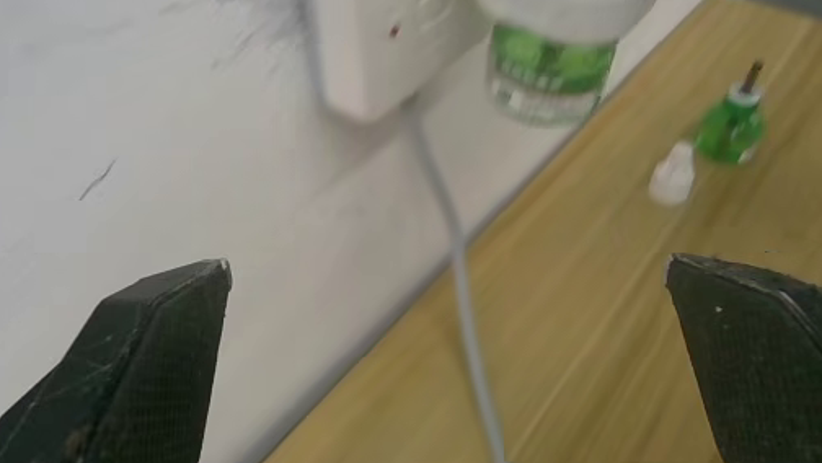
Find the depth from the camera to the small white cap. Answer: 17.4 inches
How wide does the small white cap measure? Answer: 1.0 inches
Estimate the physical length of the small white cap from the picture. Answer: 1.8 inches
